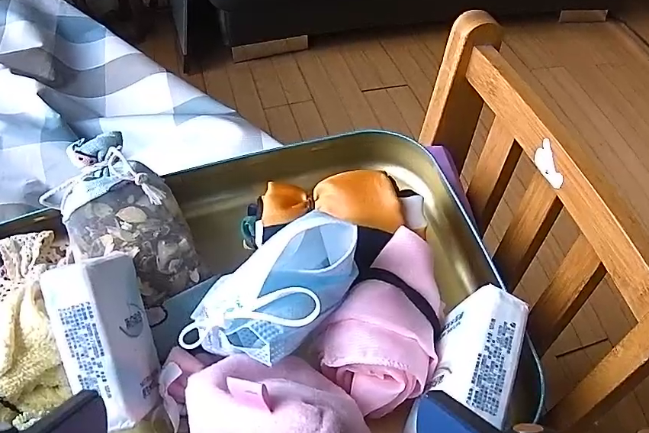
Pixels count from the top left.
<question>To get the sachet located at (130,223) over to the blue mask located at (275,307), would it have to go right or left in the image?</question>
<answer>right</answer>
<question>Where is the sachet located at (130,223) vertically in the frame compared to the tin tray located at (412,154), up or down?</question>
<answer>down</answer>
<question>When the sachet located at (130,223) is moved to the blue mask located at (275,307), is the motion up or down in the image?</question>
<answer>down</answer>
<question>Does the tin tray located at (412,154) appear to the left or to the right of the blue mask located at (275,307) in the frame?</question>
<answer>right</answer>
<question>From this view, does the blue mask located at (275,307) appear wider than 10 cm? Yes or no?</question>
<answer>No.</answer>
